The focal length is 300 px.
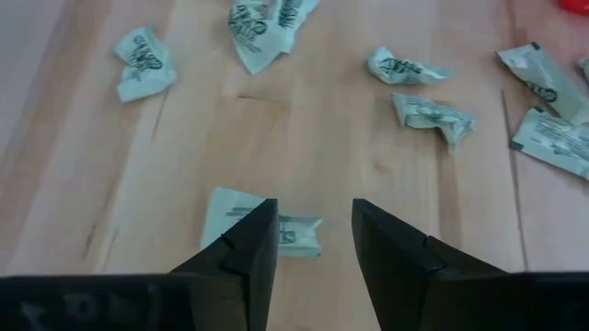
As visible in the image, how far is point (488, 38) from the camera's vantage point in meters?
0.201

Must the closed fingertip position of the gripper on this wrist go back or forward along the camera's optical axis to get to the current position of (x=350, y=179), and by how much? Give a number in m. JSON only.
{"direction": "forward", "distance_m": 0.059}

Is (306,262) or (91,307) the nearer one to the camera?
(91,307)

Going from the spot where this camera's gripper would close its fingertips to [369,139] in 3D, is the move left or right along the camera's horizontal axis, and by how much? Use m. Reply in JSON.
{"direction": "right", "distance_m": 0.035}

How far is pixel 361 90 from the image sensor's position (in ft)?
0.613

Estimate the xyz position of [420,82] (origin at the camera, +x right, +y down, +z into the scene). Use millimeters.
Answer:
(77, -50, 181)

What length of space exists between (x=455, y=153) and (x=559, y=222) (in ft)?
0.211

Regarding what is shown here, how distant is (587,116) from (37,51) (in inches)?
13.57

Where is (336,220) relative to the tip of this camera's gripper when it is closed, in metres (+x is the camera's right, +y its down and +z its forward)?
(0.013, 0.012, 0.052)

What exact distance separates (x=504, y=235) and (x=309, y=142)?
0.116 metres

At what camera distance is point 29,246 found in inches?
6.10

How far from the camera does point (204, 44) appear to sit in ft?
0.647

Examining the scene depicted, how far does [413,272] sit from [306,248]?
8.8 cm

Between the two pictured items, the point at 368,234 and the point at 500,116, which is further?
the point at 500,116

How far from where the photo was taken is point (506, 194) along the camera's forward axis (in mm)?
166

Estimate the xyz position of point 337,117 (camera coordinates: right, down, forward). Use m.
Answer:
(0.027, -0.028, 0.181)

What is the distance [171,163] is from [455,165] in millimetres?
162

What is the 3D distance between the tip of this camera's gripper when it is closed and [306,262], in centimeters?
5.5

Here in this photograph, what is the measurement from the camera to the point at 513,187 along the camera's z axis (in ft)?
0.549

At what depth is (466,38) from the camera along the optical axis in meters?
0.200

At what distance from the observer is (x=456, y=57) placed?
0.640 feet

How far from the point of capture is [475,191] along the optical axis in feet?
0.546

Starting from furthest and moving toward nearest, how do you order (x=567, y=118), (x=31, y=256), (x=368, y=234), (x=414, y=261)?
(x=567, y=118) → (x=31, y=256) → (x=368, y=234) → (x=414, y=261)

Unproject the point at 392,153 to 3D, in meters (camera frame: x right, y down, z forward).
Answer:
(0.058, -0.006, 0.174)

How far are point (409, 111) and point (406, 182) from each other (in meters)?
0.040

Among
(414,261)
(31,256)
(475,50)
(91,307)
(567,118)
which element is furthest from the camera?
(475,50)

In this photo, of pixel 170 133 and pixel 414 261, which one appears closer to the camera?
pixel 414 261
